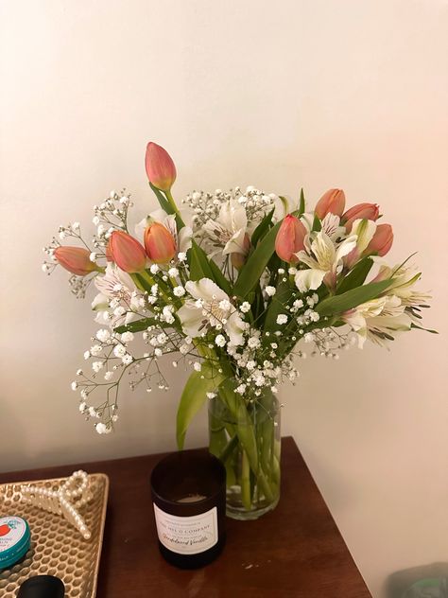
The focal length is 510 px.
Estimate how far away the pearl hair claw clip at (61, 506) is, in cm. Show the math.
Opposite edges: (19, 495), (92, 495)
Real size ≈ 11.3 cm
Apparent size = 92 − 19 = 73 px
Depth = focal length × real size ÷ apparent size = 510 × 11.3 ÷ 73 = 78.9 cm
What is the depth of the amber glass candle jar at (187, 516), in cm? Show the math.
Opposite edges: (187, 450), (187, 569)
Real size ≈ 15.7 cm
Apparent size = 569 − 450 = 119 px
Depth = focal length × real size ÷ apparent size = 510 × 15.7 ÷ 119 = 67.3 cm
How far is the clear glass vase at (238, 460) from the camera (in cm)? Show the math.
Opposite edges: (249, 403), (252, 520)
Real size ≈ 16.7 cm
Apparent size = √((252 − 249)² + (520 − 403)²) = 117 px
Depth = focal length × real size ÷ apparent size = 510 × 16.7 ÷ 117 = 72.8 cm
